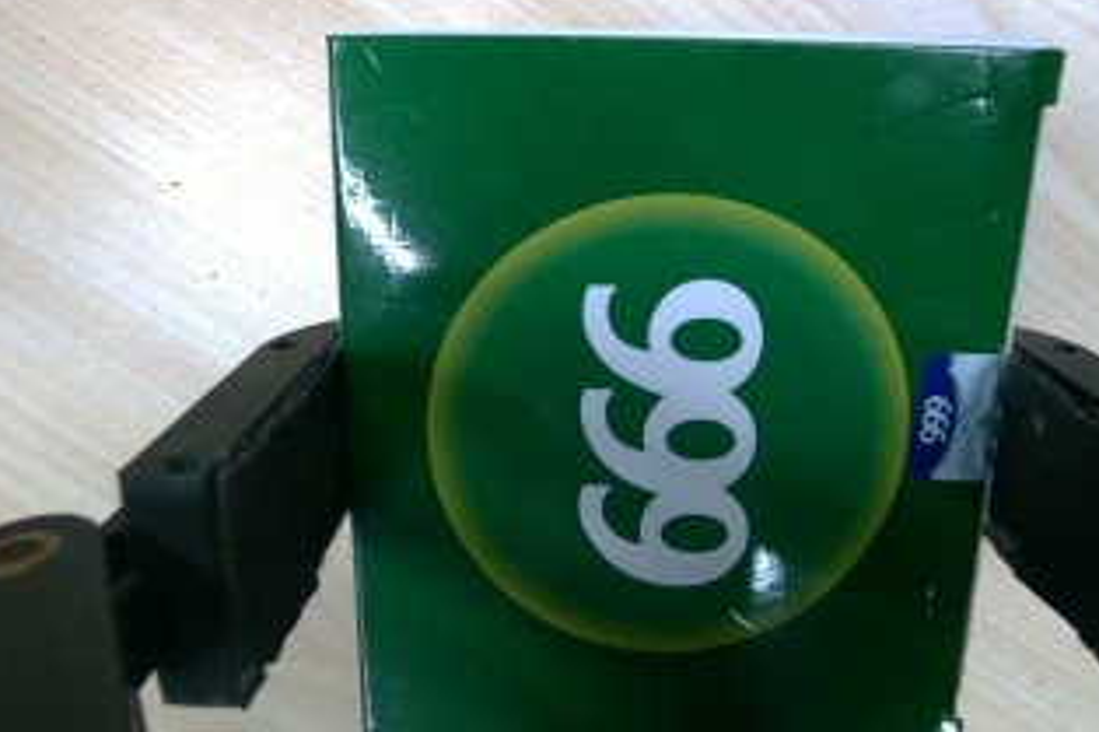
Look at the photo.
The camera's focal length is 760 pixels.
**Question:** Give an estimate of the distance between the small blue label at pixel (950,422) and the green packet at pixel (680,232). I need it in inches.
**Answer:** 1.5 inches

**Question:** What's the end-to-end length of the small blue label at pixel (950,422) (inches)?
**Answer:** 0.6 inches

